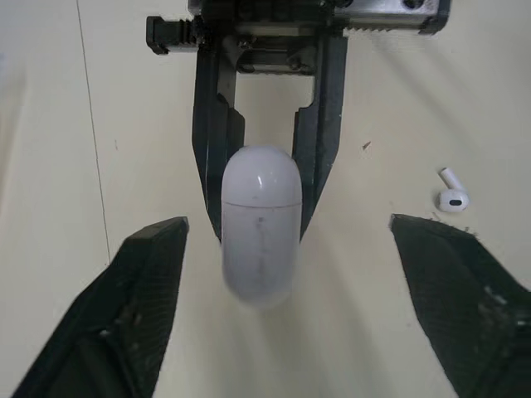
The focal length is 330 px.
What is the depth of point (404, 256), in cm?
9.2
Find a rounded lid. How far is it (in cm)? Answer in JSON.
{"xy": [262, 176], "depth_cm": 8.5}
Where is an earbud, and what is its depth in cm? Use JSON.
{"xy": [454, 199], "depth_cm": 20.3}
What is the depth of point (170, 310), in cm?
8.1
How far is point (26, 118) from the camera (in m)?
0.363
